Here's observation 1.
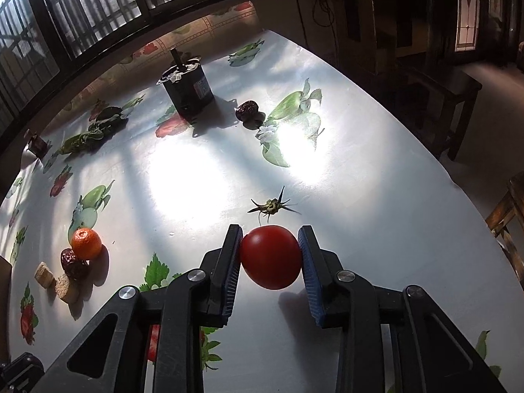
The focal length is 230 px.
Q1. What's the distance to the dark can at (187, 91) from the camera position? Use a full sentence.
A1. The dark can at (187, 91) appears at a camera distance of 27.6 cm.

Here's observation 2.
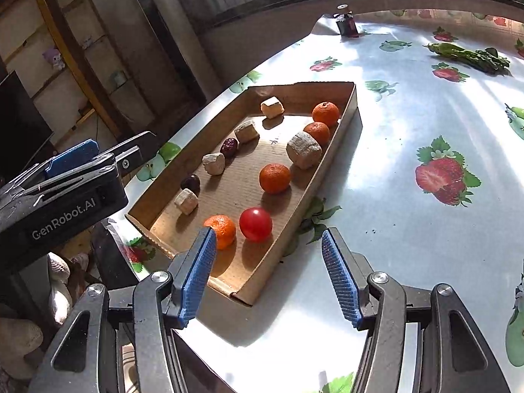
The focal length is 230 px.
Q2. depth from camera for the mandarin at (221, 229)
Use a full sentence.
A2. The mandarin at (221, 229) appears at a camera distance of 20.5 cm.

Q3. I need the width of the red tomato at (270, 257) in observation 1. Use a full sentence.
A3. The physical width of the red tomato at (270, 257) in observation 1 comes out to 2.8 cm.

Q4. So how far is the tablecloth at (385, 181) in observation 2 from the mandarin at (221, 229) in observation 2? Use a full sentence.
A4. Measured point to point, the tablecloth at (385, 181) in observation 2 and the mandarin at (221, 229) in observation 2 are 16.4 cm apart.

